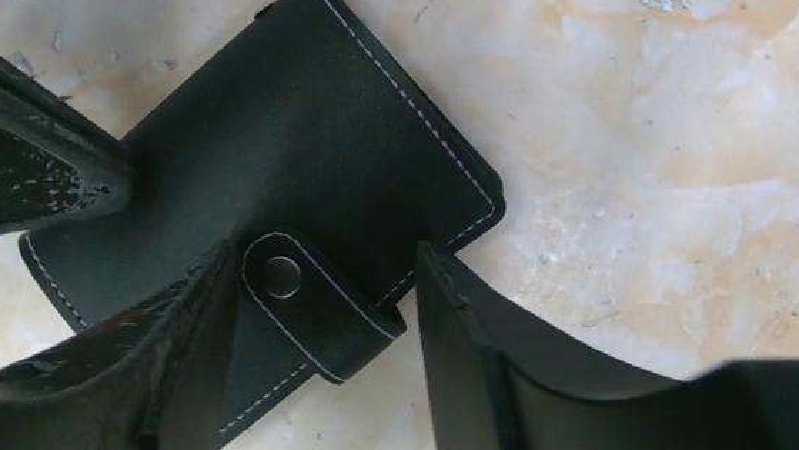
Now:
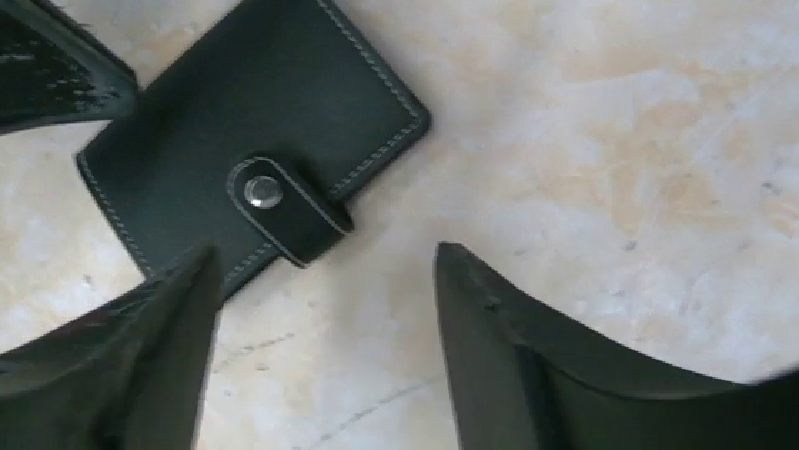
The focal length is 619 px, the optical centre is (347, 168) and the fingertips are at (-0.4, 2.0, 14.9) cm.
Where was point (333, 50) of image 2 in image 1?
[379, 106]
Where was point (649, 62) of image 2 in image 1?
[766, 170]
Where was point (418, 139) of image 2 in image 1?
[479, 238]
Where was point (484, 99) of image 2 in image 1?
[557, 198]
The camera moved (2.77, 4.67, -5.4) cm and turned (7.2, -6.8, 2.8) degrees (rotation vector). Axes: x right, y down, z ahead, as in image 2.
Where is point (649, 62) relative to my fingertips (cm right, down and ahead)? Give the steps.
Same point in image 1: (766, 170)
Lens distortion: small
Without the rotation = (766, 170) rotated by (-7.2, 6.8, -2.8) degrees = (888, 228)
Disparity in x = 888 - 649 = 239 px
Pixels from centre = 888 - 347 = 541 px
Depth = (focal length × move right - pixels from centre × move ahead) / disparity = (619 × 2.77 - 541 × (-5.4)) / 239 = (1714.63 - (-2921.4)) / 239 = 4636.03 / 239 = 19.4 cm
Right of the camera ≈ 9.6 cm
Down from the camera ≈ -3.4 cm
From the fingertips = (right, down, depth) - fingertips = (9.6, -3.4, 19.4) - (-0.4, 2.0, 14.9) = (10.0, -5.4, 4.5) cm
If I closed now, would that point be between the fingertips? no
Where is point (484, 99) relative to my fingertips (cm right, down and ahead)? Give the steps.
Same point in image 1: (557, 198)
Lens distortion: small
Without the rotation = (557, 198) rotated by (-7.2, 6.8, -2.8) degrees = (650, 268)
Disparity in y = 268 - 99 = 169 px
Pixels from centre = 268 - 168 = 100 px
Depth = (focal length × move down - pixels from centre × move ahead) / disparity = (619 × 4.67 - 100 × (-5.4)) / 169 = (2890.73 - (-540)) / 169 = 3430.73 / 169 = 20.3 cm
Right of the camera = (x - centre x) × depth / focal length = (484 - 347) × 20.3 / 619 = 4.5 cm
Down from the camera = (y - centre y) × depth / focal length = (99 - 168) × 20.3 / 619 = -2.3 cm
From the fingertips = (right, down, depth) - fingertips = (4.5, -2.3, 20.3) - (-0.4, 2.0, 14.9) = (4.9, -4.3, 5.4) cm
If I closed now, would that point be between the fingertips? no
